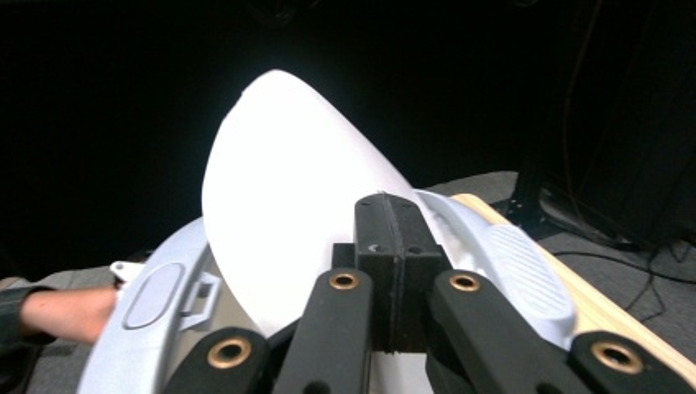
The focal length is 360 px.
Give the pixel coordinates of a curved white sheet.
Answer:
(288, 187)

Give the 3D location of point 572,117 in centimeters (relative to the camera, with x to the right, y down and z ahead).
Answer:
(89.3, -31.5, 140.9)

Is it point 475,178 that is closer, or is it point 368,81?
point 368,81

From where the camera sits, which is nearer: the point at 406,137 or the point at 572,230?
the point at 406,137

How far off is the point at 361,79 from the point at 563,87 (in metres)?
0.79

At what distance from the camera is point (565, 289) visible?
0.17m

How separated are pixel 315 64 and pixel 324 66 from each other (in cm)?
2.6

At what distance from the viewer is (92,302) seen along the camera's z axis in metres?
0.38

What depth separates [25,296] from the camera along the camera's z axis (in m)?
0.37

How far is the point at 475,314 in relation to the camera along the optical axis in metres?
0.06

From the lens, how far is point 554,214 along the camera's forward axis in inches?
62.63

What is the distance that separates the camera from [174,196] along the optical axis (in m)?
1.17

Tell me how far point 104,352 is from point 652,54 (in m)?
1.56

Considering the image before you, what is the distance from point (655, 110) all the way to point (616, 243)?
55.3 centimetres

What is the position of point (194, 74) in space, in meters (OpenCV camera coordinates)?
(-0.427, -0.341, 0.993)

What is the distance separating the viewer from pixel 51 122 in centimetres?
94.8

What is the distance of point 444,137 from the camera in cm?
139.4

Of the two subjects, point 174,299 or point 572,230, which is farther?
point 572,230
